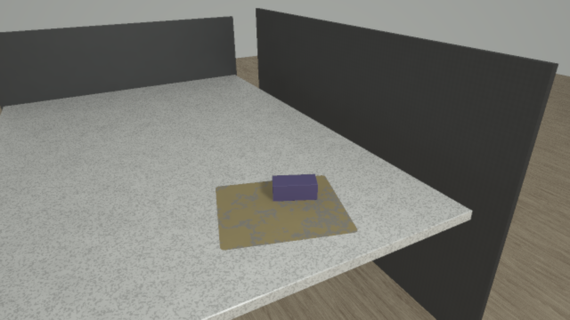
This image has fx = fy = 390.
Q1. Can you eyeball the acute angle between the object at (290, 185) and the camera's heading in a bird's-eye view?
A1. 87 degrees.

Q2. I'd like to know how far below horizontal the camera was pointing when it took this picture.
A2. 26 degrees.

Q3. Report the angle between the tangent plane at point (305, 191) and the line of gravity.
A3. 0 degrees.

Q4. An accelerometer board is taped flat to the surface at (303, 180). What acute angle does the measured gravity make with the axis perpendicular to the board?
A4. 1 degree.

